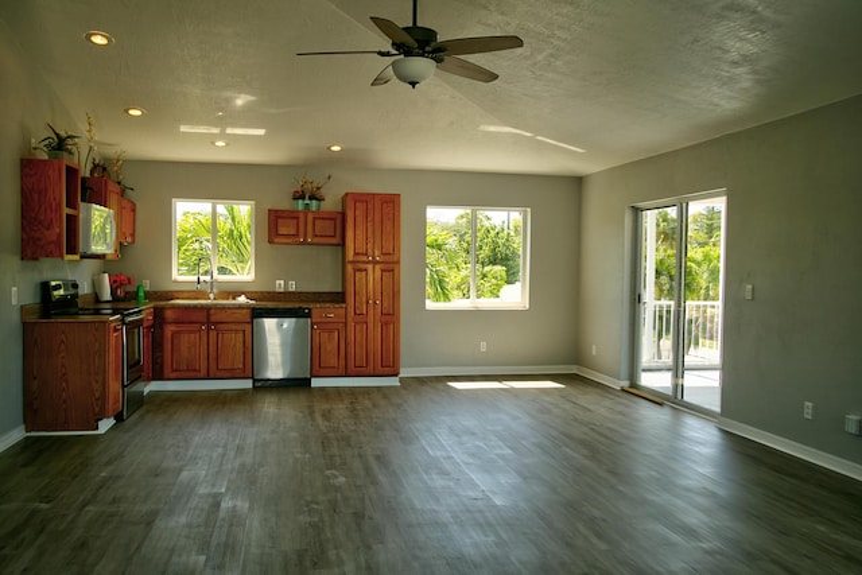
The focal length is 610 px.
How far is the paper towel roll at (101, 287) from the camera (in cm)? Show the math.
Edge pixels: (100, 272), (104, 302)
Real size: about 31.7 cm
Apparent size = sqrt((104 - 100)^2 + (302 - 272)^2) = 30 px
Depth = focal length * real size / apparent size = 610 * 31.7 / 30 = 644.6 cm
